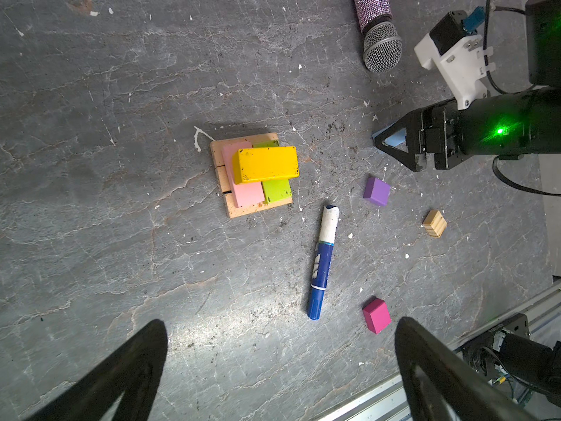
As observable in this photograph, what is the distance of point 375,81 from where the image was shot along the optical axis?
34.7 cm

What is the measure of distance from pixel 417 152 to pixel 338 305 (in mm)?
203

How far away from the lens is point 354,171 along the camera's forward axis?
1.080ft

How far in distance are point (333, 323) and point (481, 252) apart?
34.0 centimetres

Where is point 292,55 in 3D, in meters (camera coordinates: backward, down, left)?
(-0.292, -0.185, -0.015)

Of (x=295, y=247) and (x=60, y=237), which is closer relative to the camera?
(x=60, y=237)

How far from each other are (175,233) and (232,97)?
0.500ft

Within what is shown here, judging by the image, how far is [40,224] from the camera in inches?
7.89

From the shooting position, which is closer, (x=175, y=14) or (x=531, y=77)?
(x=531, y=77)

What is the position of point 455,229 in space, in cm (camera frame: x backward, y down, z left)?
(-41.5, 3.1, -31.0)

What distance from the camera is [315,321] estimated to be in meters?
0.302

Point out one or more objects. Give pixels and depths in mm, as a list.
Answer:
- table [91,218]: 214 mm
- tower [255,171]: 211 mm

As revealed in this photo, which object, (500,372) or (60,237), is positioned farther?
(500,372)

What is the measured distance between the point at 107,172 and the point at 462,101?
1.215 feet

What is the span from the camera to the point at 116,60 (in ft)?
0.722

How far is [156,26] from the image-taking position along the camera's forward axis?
0.764 feet

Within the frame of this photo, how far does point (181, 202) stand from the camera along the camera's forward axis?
24.2 cm

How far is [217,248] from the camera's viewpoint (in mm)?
256
